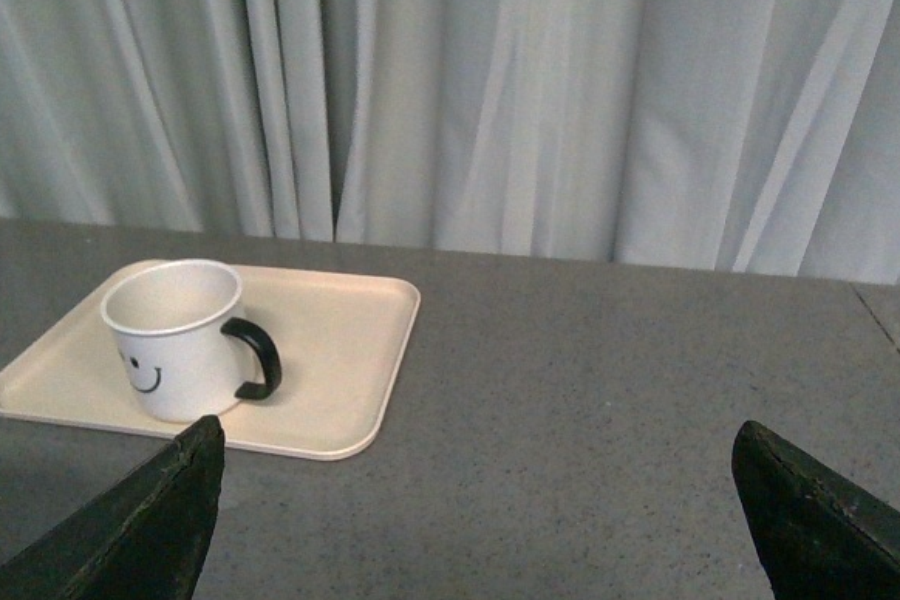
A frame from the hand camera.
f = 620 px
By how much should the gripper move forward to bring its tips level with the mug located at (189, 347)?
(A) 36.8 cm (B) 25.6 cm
B
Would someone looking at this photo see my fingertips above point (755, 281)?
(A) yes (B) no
B
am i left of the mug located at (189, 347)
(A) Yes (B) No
B
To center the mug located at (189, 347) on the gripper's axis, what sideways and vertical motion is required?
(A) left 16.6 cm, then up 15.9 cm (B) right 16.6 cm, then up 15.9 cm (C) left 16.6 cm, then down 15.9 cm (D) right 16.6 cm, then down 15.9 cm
C
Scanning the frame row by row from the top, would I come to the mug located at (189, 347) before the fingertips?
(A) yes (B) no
A
